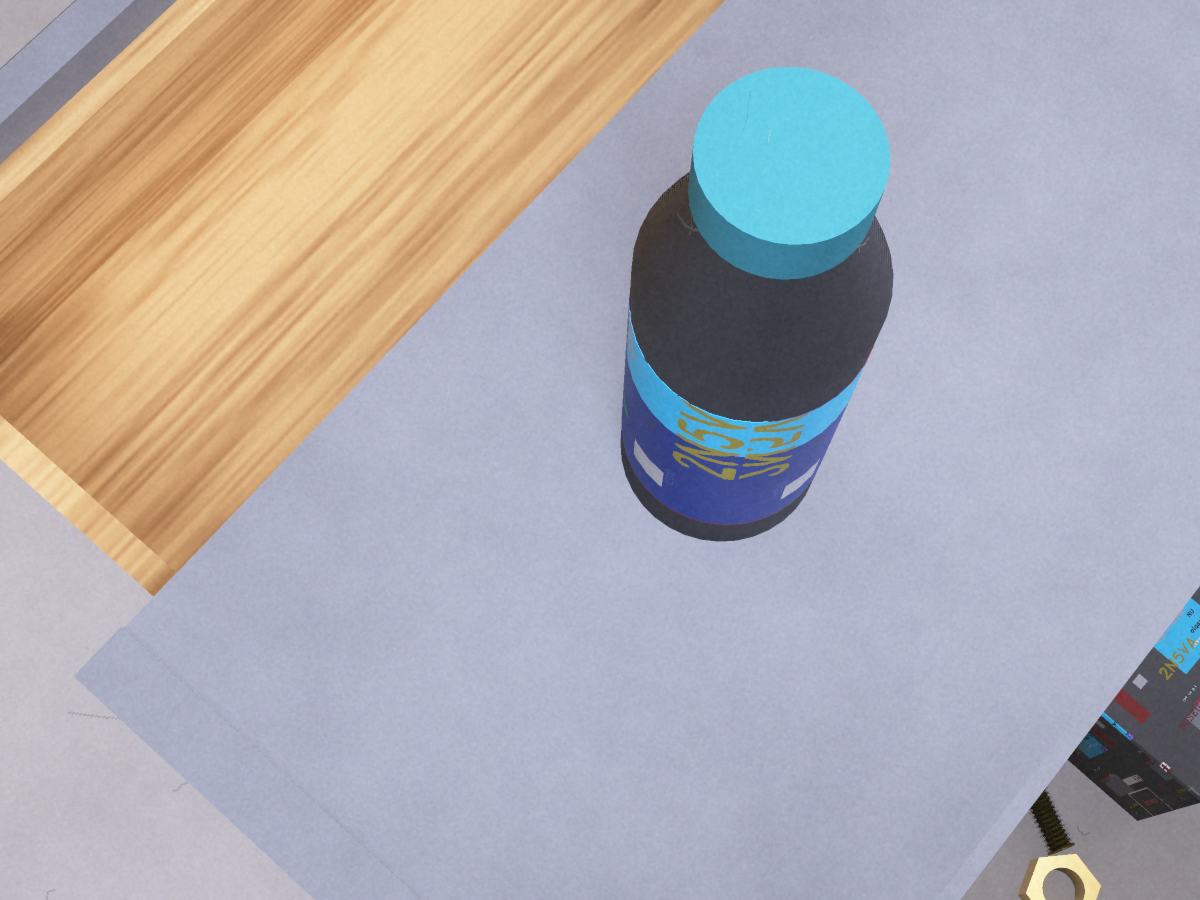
The estimated depth of the bottle at pixel (755, 304) from the camera is 27.1 centimetres.
The spot at (221, 536) and the spot at (518, 200) differ in depth, and the closer of them is the spot at (221, 536).
The distance from the camera to the spot at (687, 838) comes out to 36.5 centimetres.
By my estimate, the spot at (907, 451) is 39.2 centimetres from the camera.
Weighing the spot at (1043, 836) against the spot at (446, 475) for camera distance, the nearer is the spot at (446, 475).
